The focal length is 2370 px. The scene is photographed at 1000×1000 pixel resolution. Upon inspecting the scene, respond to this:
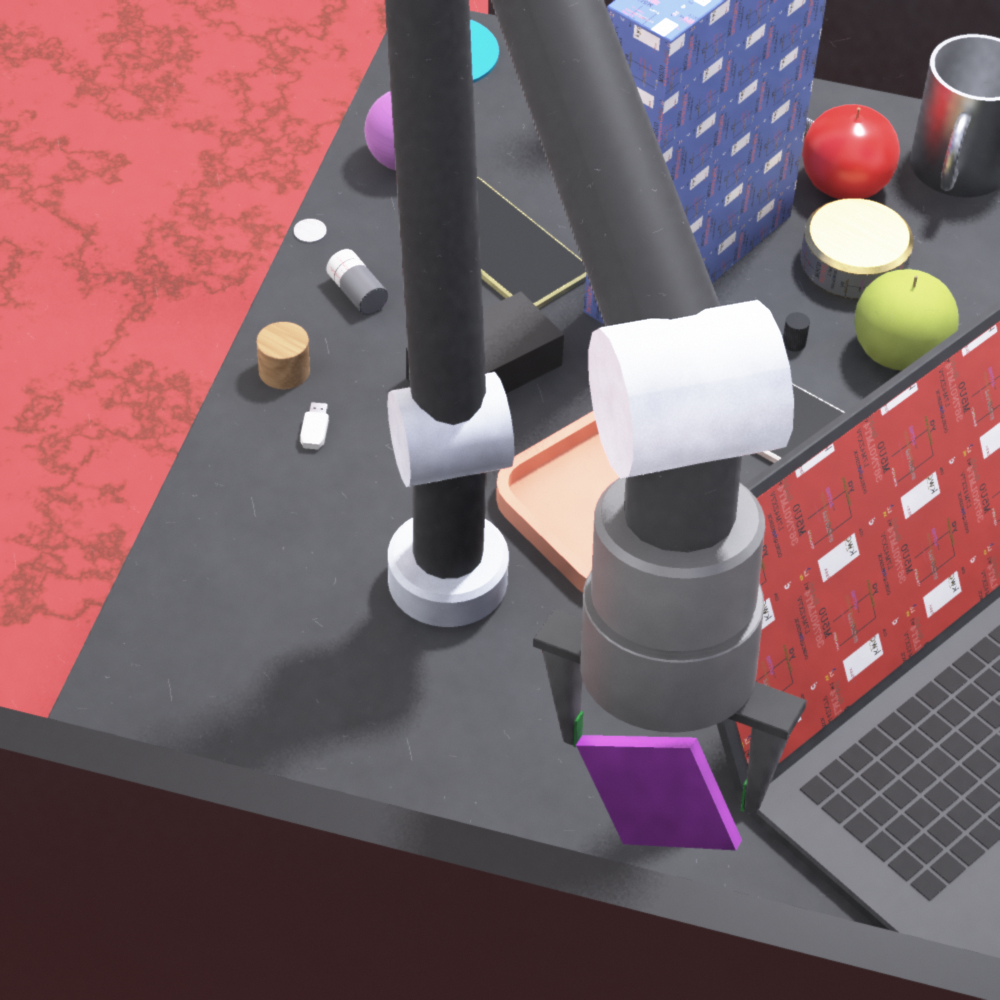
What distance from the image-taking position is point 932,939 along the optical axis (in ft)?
4.815

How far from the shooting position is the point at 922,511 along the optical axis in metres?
1.570

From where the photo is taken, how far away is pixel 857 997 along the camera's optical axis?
3.145ft

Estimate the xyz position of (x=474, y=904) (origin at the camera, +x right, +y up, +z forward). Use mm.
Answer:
(-11, -168, 987)

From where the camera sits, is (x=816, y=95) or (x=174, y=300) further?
(x=174, y=300)

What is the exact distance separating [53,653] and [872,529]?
1.245 meters

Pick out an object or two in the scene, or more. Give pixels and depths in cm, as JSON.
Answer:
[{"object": "battery", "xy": [357, 282], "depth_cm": 181.0}, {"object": "cylinder", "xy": [283, 355], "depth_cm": 174.6}]

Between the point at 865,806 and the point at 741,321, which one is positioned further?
the point at 865,806

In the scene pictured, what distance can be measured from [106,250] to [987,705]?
165.3 centimetres

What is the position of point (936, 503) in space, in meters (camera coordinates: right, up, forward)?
(0.291, -0.002, 1.577)

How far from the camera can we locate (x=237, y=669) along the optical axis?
160.1cm

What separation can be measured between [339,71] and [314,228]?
135.6 cm

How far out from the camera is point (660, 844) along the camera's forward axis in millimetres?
1172

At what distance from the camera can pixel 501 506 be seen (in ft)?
5.554

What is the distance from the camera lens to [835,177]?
1880 mm

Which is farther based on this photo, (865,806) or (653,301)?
(865,806)

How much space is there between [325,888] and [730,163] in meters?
0.894

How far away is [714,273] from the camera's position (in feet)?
6.063
